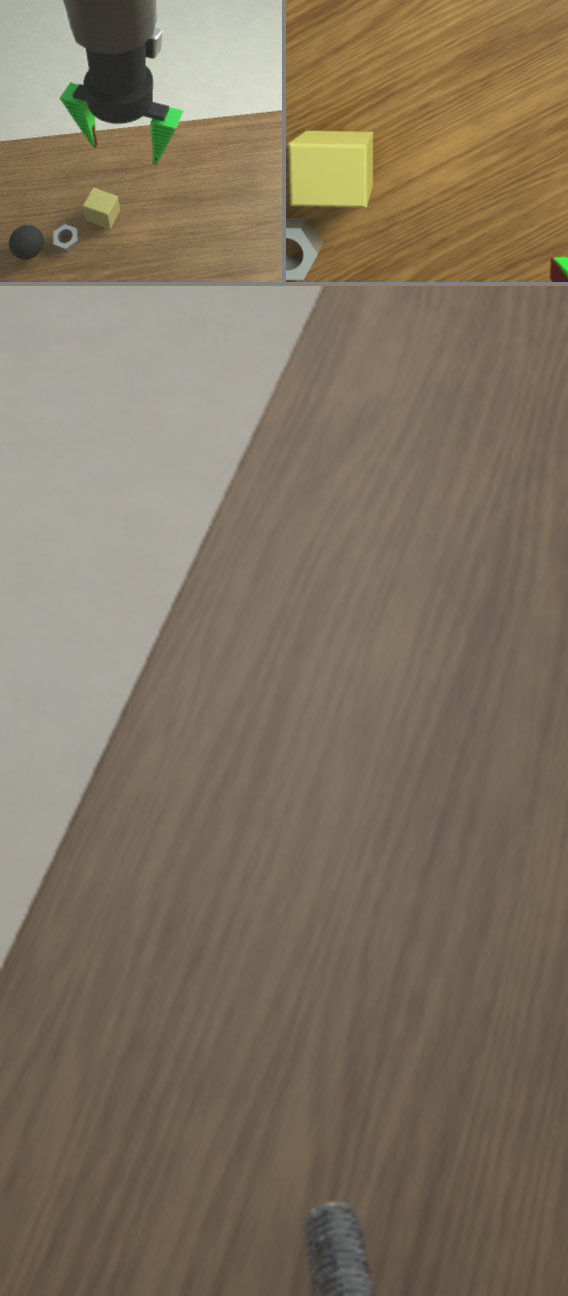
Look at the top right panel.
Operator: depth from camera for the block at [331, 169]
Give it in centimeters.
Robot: The camera is 22.4 cm from the block at [331, 169].
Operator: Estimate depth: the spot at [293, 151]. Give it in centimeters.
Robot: The spot at [293, 151] sits about 22.2 cm away.
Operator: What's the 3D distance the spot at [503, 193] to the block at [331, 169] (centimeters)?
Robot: Somewhere around 10.7 cm.
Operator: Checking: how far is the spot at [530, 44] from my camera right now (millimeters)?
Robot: It's roughly 260 mm from the lens.
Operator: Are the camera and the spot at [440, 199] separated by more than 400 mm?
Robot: no
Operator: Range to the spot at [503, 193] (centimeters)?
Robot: 27.5 cm or so.
